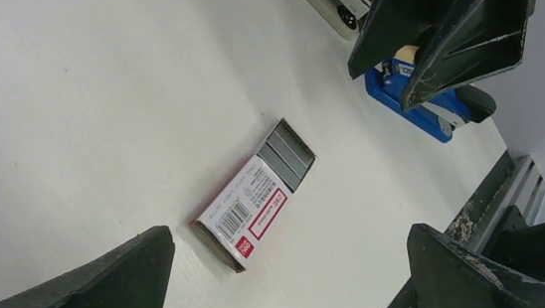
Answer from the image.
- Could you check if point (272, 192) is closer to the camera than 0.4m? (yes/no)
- Yes
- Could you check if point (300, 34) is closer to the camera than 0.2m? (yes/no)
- No
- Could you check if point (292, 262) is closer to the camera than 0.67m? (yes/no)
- Yes
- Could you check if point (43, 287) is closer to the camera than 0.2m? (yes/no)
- Yes
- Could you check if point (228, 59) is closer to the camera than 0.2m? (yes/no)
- No
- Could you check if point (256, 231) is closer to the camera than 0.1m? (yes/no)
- No
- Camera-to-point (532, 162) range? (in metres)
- 0.712m
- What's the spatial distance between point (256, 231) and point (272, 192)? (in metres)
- 0.032m
